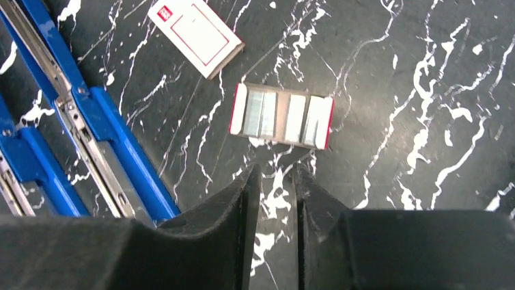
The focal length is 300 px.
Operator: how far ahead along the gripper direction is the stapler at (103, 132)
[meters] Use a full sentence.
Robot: For the fingertips to be even with the stapler at (103, 132), the arm must advance 0.064 meters.
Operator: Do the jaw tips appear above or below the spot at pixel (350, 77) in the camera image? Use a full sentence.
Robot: The jaw tips appear below the spot at pixel (350, 77) in the camera image.
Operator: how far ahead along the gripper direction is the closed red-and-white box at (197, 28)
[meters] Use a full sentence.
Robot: For the fingertips to be even with the closed red-and-white box at (197, 28), the arm must advance 0.123 meters.
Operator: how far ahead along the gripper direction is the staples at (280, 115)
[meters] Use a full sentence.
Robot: For the fingertips to be even with the staples at (280, 115), the arm must advance 0.072 meters.
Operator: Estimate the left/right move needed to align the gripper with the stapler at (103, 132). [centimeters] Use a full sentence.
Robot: Laterally, the stapler at (103, 132) lies away from the gripper tips by 13.3 centimeters to the left.
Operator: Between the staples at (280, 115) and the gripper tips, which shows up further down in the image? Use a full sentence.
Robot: In the image, the gripper tips appear further down.
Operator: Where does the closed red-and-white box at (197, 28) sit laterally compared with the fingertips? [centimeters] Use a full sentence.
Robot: The side offset from the fingertips to the closed red-and-white box at (197, 28) works out to 6.0 centimeters to the left.
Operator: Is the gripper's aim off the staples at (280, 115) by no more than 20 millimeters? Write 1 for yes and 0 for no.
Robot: 0
